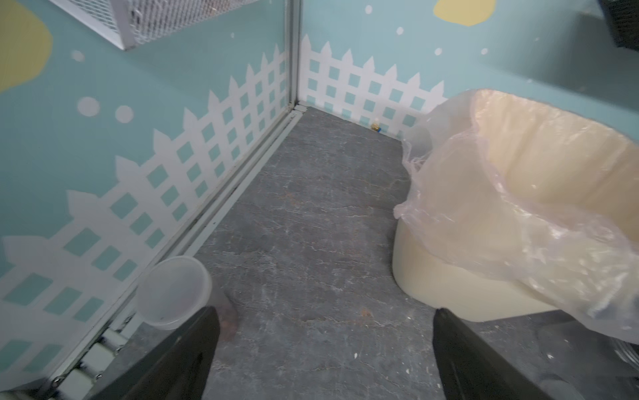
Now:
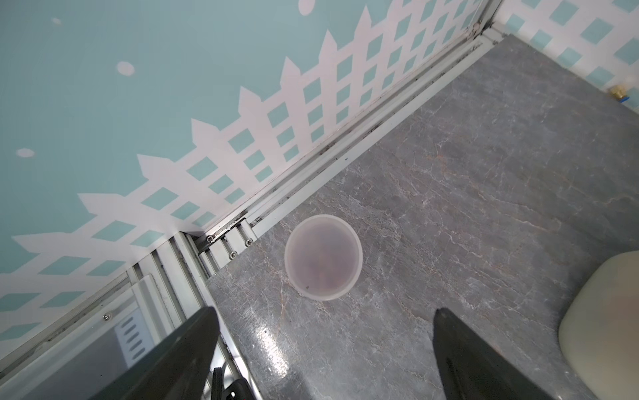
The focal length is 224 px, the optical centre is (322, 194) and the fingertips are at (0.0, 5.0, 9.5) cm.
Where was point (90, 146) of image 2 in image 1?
out of view
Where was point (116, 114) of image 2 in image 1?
out of view
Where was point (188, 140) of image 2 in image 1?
[3, 262]
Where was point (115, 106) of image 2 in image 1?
out of view
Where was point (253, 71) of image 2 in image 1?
[78, 174]
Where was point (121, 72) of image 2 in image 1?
out of view
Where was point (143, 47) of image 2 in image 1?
out of view
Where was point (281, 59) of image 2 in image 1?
[110, 158]
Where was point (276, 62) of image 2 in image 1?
[106, 161]
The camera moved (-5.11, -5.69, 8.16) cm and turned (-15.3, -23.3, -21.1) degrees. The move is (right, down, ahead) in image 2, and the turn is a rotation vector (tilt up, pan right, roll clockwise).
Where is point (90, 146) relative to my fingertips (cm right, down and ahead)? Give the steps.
Same point in image 1: out of view, so can't triangulate
Depth ≈ 18.8 cm
Right of the camera ≈ -19.6 cm
Down from the camera ≈ -3.7 cm
From the fingertips = (right, down, depth) − fingertips = (-19.6, -3.7, 18.8) − (0.0, 5.0, 9.5) = (-19.6, -8.7, 9.3) cm
Between the fingers? no
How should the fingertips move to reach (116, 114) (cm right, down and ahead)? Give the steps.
Same point in image 1: out of view, so can't triangulate
Depth ≈ 18.4 cm
Right of the camera ≈ -17.0 cm
Down from the camera ≈ -6.1 cm
From the fingertips = (right, down, depth) − fingertips = (-17.0, -6.1, 18.4) − (0.0, 5.0, 9.5) = (-17.0, -11.1, 8.9) cm
Between the fingers? no
